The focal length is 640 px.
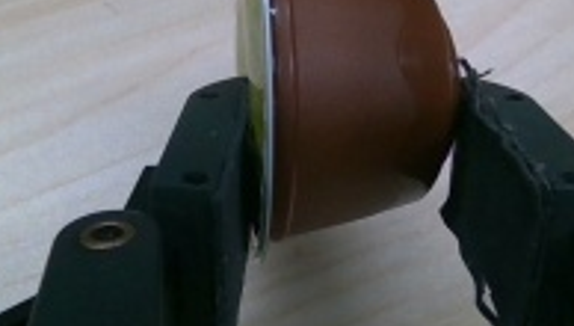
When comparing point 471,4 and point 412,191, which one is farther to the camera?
point 471,4

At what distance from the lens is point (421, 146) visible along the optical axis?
0.093 m

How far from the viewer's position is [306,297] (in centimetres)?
13.8

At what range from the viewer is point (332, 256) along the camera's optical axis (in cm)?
14.2

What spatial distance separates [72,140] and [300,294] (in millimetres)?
65

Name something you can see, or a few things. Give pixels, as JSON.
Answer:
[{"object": "pale foil lid", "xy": [252, 31]}]

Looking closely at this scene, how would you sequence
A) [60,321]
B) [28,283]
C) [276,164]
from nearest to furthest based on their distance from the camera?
[60,321], [276,164], [28,283]

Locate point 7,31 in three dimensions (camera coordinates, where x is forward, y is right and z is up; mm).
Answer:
(167, -73, 35)

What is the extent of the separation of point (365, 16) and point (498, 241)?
36 millimetres

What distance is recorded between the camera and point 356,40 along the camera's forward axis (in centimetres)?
8.8

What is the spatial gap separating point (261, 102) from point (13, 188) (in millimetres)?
87

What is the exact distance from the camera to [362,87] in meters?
0.087

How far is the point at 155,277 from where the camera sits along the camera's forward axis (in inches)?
2.54

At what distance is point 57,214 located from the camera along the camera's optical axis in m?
0.145

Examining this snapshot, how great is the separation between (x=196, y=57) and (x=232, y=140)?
85 millimetres

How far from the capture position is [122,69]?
0.533 feet

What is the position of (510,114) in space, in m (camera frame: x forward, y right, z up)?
(0.089, 0.031, 0.007)

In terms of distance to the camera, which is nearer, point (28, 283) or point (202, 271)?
point (202, 271)
